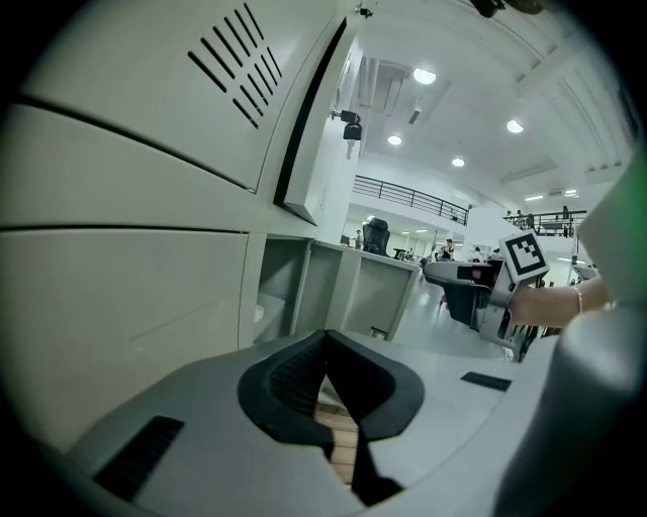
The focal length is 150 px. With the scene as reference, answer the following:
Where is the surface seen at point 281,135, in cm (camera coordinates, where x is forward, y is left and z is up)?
(11.0, 3.7, 10.7)

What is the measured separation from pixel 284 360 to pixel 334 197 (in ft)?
1.640

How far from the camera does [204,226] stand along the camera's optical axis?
68mm

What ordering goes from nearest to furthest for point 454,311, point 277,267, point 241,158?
point 241,158 < point 454,311 < point 277,267

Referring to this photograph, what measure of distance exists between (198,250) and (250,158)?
6.8 centimetres

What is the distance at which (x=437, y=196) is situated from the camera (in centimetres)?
502.1

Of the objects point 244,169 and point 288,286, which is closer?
point 244,169

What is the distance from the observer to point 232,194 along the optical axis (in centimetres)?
8.1

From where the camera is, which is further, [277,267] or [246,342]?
[277,267]

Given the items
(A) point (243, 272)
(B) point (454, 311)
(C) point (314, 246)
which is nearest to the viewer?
(A) point (243, 272)

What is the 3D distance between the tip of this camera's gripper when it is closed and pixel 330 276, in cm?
29.7

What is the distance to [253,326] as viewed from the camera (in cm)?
15.1

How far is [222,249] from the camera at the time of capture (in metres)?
0.087

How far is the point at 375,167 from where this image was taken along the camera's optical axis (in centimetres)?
546.1

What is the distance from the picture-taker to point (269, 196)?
0.413 ft

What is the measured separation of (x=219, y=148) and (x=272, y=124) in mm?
58

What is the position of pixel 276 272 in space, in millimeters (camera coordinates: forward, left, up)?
(462, 147, -46)

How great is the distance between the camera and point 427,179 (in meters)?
5.007

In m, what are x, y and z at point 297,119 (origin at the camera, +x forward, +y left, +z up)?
(0.125, 0.027, 0.143)

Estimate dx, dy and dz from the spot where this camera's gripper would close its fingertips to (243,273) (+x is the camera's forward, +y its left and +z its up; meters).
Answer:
(0.005, 0.073, 0.041)

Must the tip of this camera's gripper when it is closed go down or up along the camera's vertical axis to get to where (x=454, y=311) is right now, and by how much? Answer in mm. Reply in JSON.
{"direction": "down", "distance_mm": 38}

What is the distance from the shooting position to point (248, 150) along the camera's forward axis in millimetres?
81

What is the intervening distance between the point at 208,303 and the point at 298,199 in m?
0.112

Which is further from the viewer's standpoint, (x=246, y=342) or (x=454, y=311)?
(x=454, y=311)

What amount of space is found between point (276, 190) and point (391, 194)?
21.665 feet

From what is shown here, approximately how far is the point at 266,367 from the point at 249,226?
9.4cm

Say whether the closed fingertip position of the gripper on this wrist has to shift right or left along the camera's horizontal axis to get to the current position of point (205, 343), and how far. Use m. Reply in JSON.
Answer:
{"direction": "left", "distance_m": 0.089}
